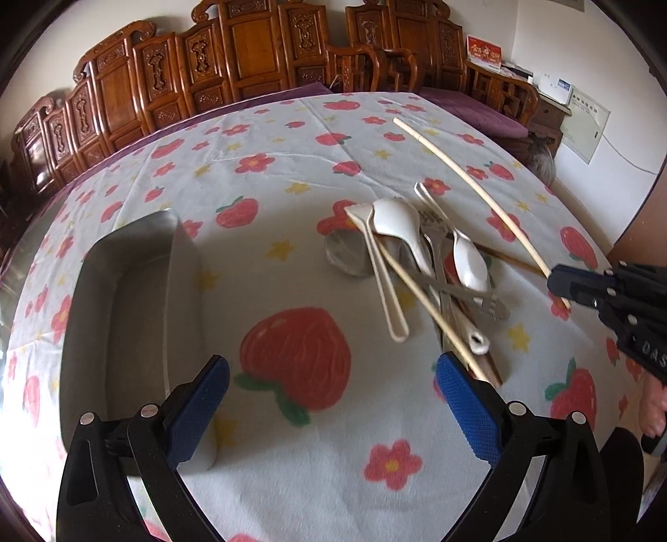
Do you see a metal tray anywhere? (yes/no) Yes.
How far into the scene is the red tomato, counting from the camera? The camera can't see the red tomato from here.
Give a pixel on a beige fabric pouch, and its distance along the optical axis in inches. There isn't a beige fabric pouch in this view.
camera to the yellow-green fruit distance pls The camera can't see the yellow-green fruit from here.
